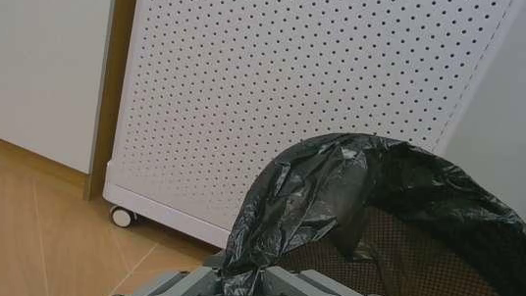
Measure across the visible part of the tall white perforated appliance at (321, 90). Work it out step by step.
True span ≈ 56.5 cm
Edge pixels: (123, 90), (474, 90)
Apparent span = 474 - 123 = 351 px
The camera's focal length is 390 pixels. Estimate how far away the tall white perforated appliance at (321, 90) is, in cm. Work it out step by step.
Depth = focal length × true span / apparent span = 390 × 56.5 / 351 = 62.8 cm
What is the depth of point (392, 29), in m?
0.541
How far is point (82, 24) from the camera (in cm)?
72.1
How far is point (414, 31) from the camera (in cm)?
53.3
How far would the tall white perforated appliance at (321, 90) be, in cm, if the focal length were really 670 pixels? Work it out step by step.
Depth = focal length × true span / apparent span = 670 × 56.5 / 351 = 107.8 cm
